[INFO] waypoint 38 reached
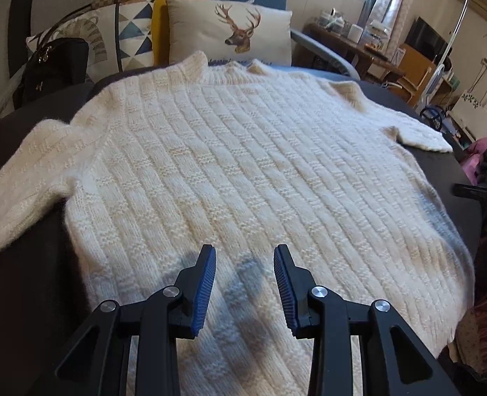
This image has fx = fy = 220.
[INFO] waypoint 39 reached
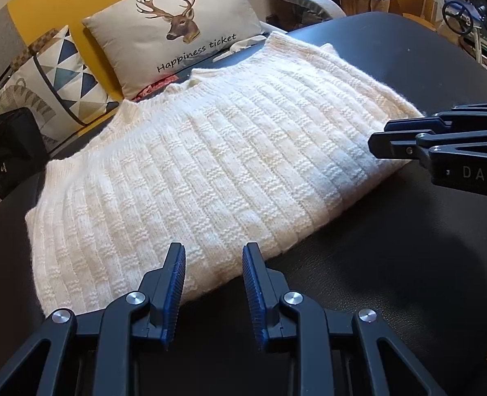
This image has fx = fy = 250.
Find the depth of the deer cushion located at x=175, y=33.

60.5 cm.

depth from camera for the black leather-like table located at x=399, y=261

18.2 cm.

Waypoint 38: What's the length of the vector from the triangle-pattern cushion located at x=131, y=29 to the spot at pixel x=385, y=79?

141.8 cm.

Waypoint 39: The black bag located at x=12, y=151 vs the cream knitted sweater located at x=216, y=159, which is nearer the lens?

The cream knitted sweater.

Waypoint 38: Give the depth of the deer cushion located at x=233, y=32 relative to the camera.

57.5 cm.

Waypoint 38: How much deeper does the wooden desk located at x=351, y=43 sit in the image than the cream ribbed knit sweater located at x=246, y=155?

67.7 cm.

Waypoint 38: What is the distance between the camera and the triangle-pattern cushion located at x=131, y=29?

45.3 cm.

